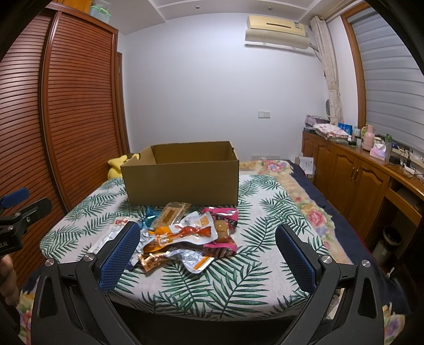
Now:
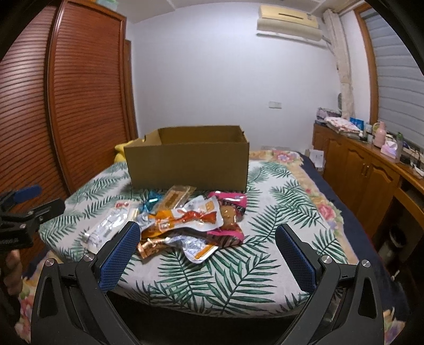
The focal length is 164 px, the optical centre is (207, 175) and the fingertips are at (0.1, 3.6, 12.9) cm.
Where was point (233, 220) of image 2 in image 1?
[226, 233]
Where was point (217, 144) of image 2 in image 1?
[209, 163]
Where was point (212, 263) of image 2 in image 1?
[209, 272]
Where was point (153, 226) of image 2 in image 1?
[154, 241]
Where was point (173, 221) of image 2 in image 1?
[171, 236]
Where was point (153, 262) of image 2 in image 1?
[156, 274]
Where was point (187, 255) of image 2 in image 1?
[187, 266]
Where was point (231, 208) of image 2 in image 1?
[224, 222]
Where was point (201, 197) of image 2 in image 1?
[196, 213]
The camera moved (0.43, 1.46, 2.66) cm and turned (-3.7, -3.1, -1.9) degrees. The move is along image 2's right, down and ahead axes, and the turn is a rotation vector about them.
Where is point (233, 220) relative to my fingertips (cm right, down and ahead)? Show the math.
Same point in image 1: (226, 233)
Lens distortion: small
Corrected for the turn = (226, 233) rotated by (3.7, 3.1, 1.9) degrees = (233, 222)
Shift in y = 222 - 220 = 2 px, too small to triangulate
Estimated depth ~ 25.9 cm
Right of the camera ~ 4.2 cm
Down from the camera ~ 7.3 cm
Offset = (right, down, depth) - fingertips = (4.2, 7.3, 25.9) - (0.1, 3.6, 12.9) = (4.1, 3.7, 13.0) cm
If I closed now, would that point be between the fingertips? no
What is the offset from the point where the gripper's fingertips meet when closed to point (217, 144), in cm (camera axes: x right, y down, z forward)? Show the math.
Same point in image 1: (209, 163)
Lens distortion: small
Corrected for the turn = (209, 163) rotated by (3.7, 3.1, 1.9) degrees = (219, 152)
Shift in y = 152 - 144 = 8 px, too small to triangulate
Estimated depth ~ 34.5 cm
Right of the camera ~ 2.1 cm
Down from the camera ~ -6.7 cm
Offset = (right, down, depth) - fingertips = (2.1, -6.7, 34.5) - (0.1, 3.6, 12.9) = (2.0, -10.3, 21.6) cm
If I closed now, would that point be between the fingertips? no
